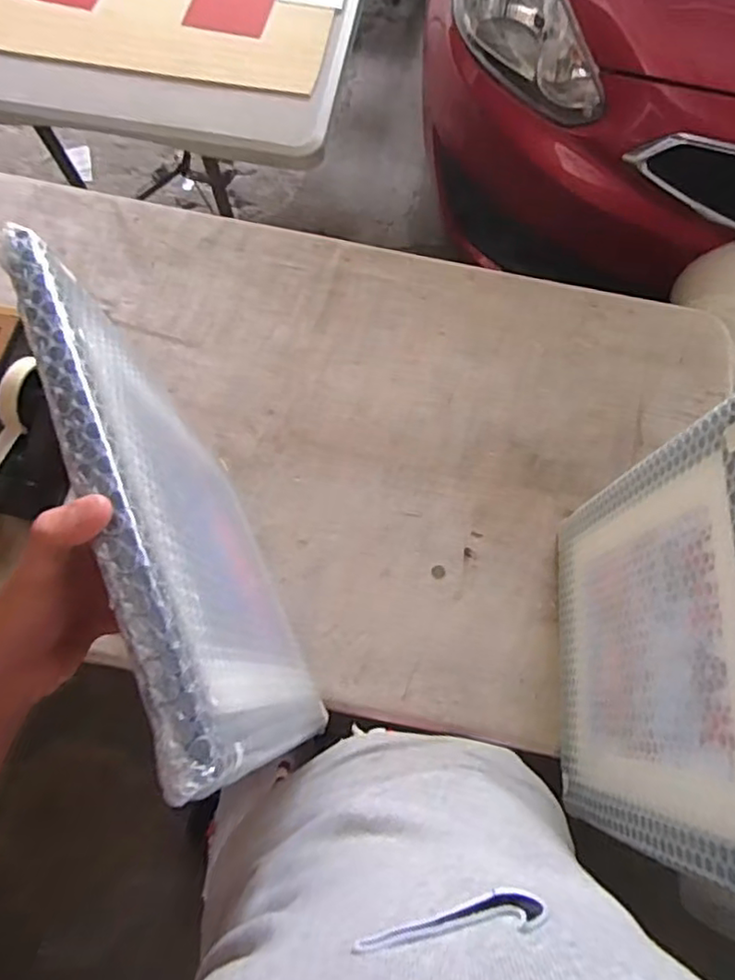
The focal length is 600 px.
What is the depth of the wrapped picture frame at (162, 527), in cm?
47.6
